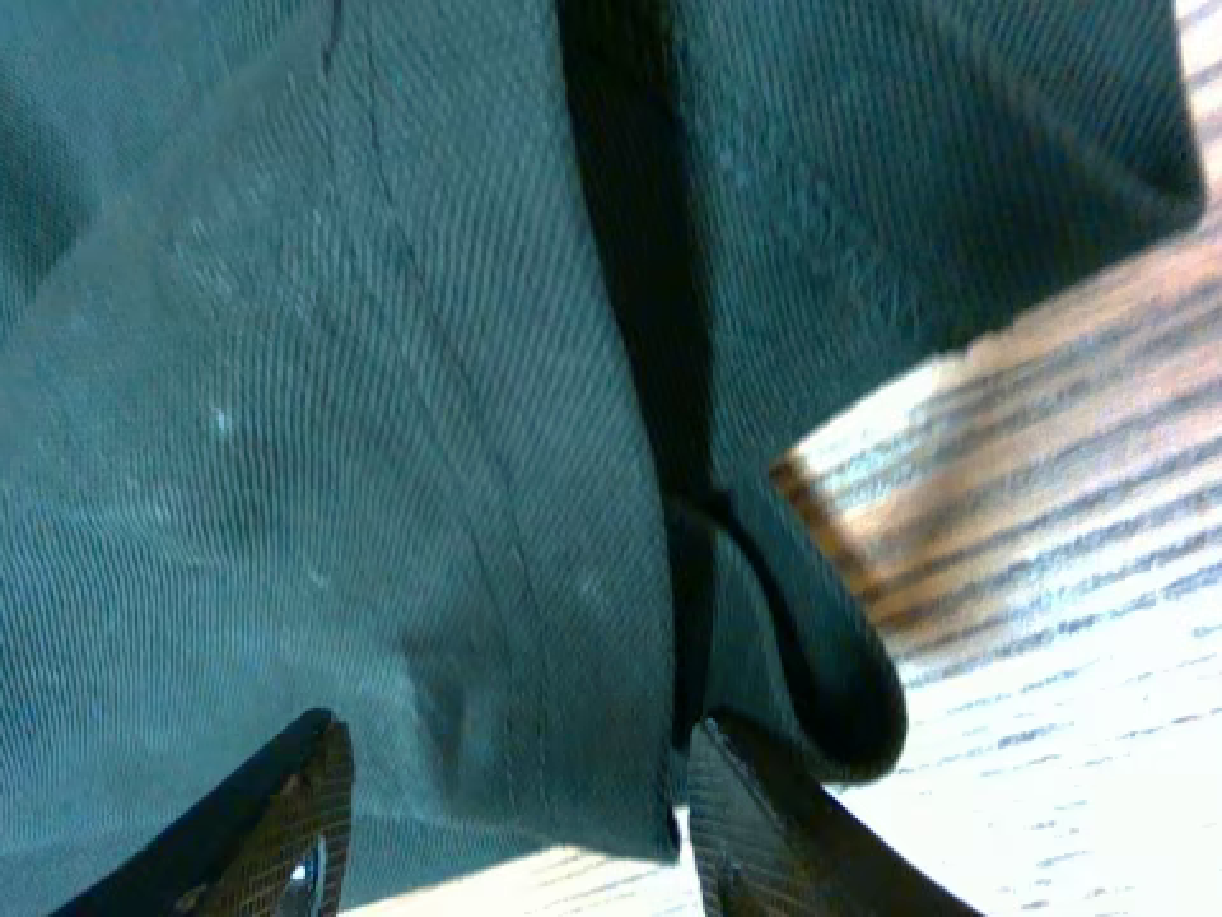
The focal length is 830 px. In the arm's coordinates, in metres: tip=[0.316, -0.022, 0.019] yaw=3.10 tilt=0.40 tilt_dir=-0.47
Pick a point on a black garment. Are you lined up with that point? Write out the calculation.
Black garment: pixel (288, 329)
Going straight down, the gripper lands at: (564, 680)
Gap right in the picture ≈ -0.033 m
Gap up in the picture ≈ 0.047 m
Picture right, in the arm's axes = (cos(yaw), sin(yaw)) = (cos(3.10), sin(3.10)) = (-0.999, 0.042)
Picture up, in the arm's axes = (-sin(yaw), cos(yaw)) = (-0.042, -0.999)
Move = gap right × picture right + gap up × picture up = -0.033 × (-0.999, 0.042) + 0.047 × (-0.042, -0.999) = (0.031, -0.048) m
Target = tip + move = (0.316, -0.022) + (0.031, -0.048) = (0.347, -0.070) m
Distance to move = √(0.031² + (-0.048)²) = 0.057 m
Lined up (within 0.02 m)? 0.057 ≥ 0.02, so no
